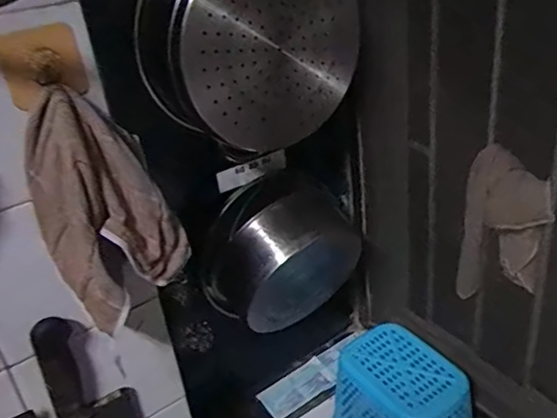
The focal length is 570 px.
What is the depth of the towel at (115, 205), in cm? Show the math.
Opposite edges: (47, 85), (158, 286)
Physical span ≈ 19.9 cm
Span in the image = √((158 − 47)² + (286 − 85)²) = 230 px
Depth = focal length × physical span ÷ span in the image = 570 × 19.9 ÷ 230 = 49.3 cm
